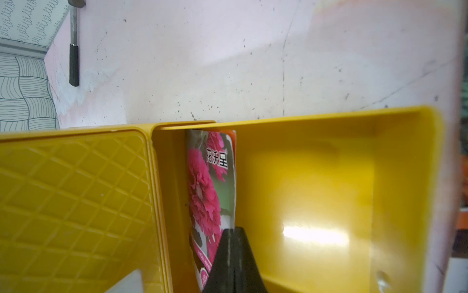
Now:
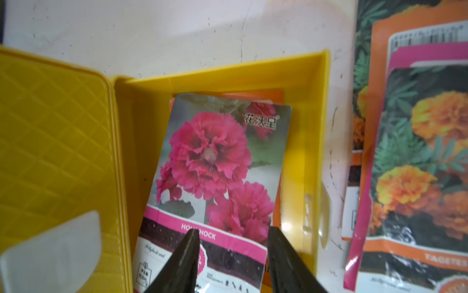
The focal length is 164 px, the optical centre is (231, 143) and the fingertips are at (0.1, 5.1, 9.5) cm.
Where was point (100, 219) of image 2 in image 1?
[142, 276]
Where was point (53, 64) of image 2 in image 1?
[94, 132]
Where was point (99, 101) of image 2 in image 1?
[138, 156]
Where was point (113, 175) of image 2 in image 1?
[154, 224]
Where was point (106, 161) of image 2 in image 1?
[146, 213]
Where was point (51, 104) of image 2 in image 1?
[95, 173]
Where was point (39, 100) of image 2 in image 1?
[83, 173]
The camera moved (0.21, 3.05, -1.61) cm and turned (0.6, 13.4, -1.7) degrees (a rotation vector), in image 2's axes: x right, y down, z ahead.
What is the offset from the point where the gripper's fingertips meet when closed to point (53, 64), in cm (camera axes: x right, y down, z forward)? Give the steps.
Match in image 1: (94, 132)
Lens distortion: small
With the camera's turn undone = (94, 132) rotated by (-0.6, -13.4, 1.7) degrees = (12, 125)
Parallax in y = 125 - 64 = 61 px
Pixels from centre = 125 - 143 = -18 px
Depth = (focal length * move down - pixels from centre * move ahead) / parallax = (164 * 3.05 - (-18) * (-1.61)) / 61 = (500.2 - 28.98) / 61 = 471.22 / 61 = 7.7 cm
Right of the camera: about -8.4 cm
Down from the camera: about -3.5 cm
Offset = (right, down, depth) - fingertips = (-8.4, -3.5, 7.7) - (0.1, 5.1, 9.5) = (-8.5, -8.6, -1.8) cm
Would closing now pinch that exact spot? no
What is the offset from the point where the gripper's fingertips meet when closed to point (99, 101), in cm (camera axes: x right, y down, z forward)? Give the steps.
Match in image 1: (138, 156)
Lens distortion: small
With the camera's turn undone = (138, 156) rotated by (-0.6, -13.4, 1.7) degrees = (78, 156)
Parallax in y = 156 - 101 = 55 px
Pixels from centre = 156 - 143 = 13 px
Depth = (focal length * move down - pixels from centre * move ahead) / parallax = (164 * 3.05 - 13 * (-1.61)) / 55 = (500.2 - (-20.93)) / 55 = 521.13 / 55 = 9.5 cm
Right of the camera: about -7.6 cm
Down from the camera: about -2.2 cm
Offset = (right, down, depth) - fingertips = (-7.6, -2.2, 9.5) - (0.1, 5.1, 9.5) = (-7.7, -7.3, 0.0) cm
Would closing now pinch that exact spot? no
